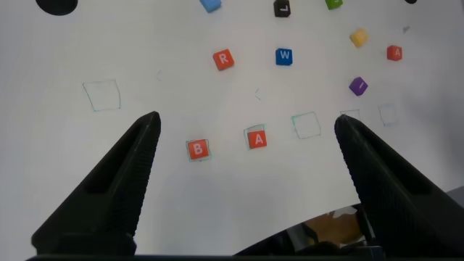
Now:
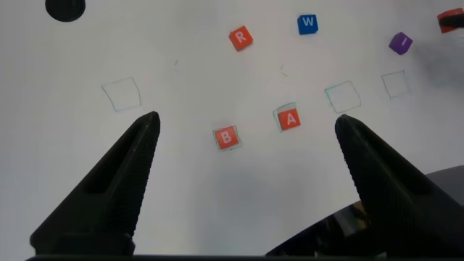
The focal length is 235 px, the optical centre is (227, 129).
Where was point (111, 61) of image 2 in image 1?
[96, 62]
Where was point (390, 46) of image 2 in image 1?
[350, 87]
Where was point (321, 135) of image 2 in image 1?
[284, 157]
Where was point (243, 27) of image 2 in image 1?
[227, 50]
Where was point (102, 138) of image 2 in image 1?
[75, 135]
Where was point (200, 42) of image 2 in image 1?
[185, 57]
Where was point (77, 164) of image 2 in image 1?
[44, 158]
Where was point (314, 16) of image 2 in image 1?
[290, 50]
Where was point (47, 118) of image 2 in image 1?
[19, 108]
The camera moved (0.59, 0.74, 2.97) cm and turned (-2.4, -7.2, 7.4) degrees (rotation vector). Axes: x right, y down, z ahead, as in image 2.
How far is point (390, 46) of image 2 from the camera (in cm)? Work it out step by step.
In image 1: (350, 87)
Lens distortion: small
With the camera's turn undone = (350, 87) rotated by (2.4, 7.2, -7.4) degrees = (384, 54)
Shift in y = 54 - 46 = 8 px, too small to triangulate
Depth: about 44.8 cm
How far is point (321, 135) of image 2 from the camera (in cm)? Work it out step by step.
In image 1: (284, 157)
Lens distortion: small
With the camera's turn undone = (284, 157) rotated by (2.4, 7.2, -7.4) degrees = (319, 138)
Shift in y = 138 - 135 = 3 px, too small to triangulate
Depth: about 41.6 cm
